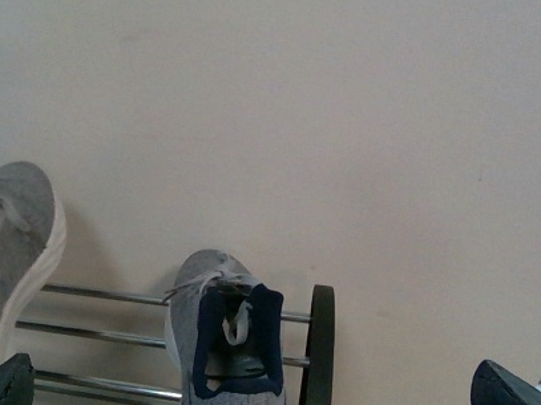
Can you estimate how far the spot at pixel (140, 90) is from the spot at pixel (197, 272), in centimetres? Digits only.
17.0
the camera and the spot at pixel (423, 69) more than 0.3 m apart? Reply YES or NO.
YES
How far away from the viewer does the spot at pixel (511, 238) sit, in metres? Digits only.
0.515
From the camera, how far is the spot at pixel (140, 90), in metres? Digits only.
0.473
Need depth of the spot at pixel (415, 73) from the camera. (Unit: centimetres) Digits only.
45.3
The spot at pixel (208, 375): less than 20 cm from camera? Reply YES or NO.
NO
